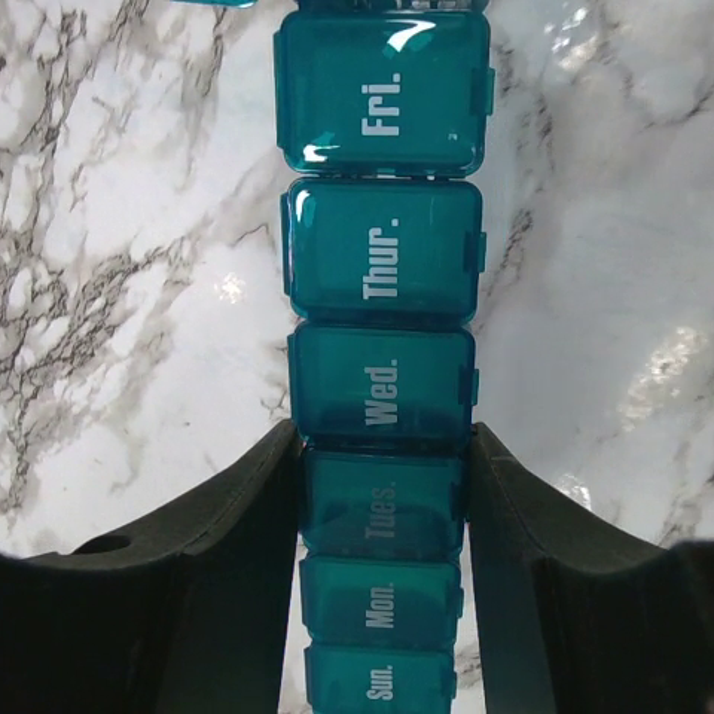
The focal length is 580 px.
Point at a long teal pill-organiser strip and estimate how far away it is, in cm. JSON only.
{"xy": [383, 88], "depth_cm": 10.1}
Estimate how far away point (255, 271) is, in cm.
22.2
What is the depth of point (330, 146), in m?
0.106
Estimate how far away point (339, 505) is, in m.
0.134
